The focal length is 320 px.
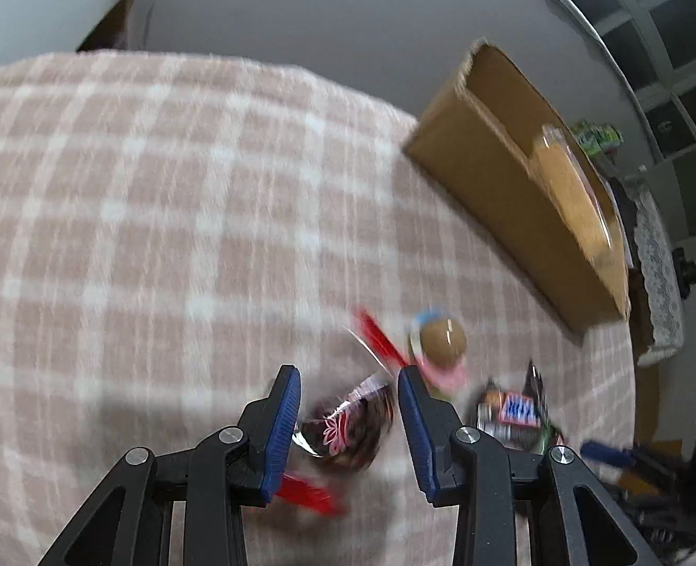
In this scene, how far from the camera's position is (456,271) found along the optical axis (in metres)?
0.201

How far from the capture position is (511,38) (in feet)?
1.513

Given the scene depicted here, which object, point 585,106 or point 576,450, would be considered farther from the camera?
point 585,106

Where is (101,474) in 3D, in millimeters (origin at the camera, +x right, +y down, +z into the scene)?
(-101, 77, 85)

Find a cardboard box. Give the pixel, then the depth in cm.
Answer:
[503,194], 19.0 cm

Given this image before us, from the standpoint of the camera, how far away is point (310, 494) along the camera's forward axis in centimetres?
11.9

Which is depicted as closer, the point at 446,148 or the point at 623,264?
the point at 446,148

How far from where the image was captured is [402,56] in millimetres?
550

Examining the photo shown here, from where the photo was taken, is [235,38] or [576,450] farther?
[235,38]

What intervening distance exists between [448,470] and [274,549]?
0.337 feet

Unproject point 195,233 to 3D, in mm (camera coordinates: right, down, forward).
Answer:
(-68, -22, 131)

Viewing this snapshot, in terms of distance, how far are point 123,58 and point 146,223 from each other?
0.121 m

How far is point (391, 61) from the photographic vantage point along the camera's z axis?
0.563 meters

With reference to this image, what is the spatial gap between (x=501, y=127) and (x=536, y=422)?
11.11 inches

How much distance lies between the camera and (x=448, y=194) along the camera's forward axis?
0.216m

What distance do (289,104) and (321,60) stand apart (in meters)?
0.528

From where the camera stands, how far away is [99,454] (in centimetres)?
8.7

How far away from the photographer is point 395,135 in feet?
0.678
